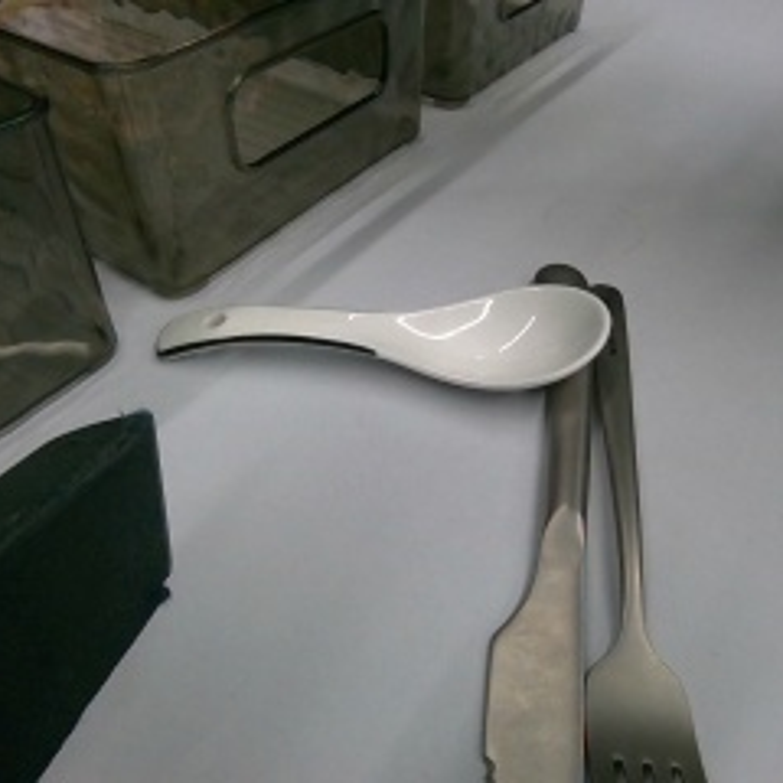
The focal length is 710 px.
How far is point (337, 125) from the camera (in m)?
0.260
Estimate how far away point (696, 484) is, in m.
0.195
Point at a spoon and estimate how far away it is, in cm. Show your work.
Pixel: (507, 340)
Endpoints: (158, 339), (605, 339)
Size in pixels = 605 - 158 = 447 px
Real size ~ 13.5 cm
Distance from the camera = focal length * real size / size in pixels = 710 * 13.5 / 447 = 21.4 cm
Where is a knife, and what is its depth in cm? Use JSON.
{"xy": [536, 742], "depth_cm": 14.5}
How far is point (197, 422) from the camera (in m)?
0.198
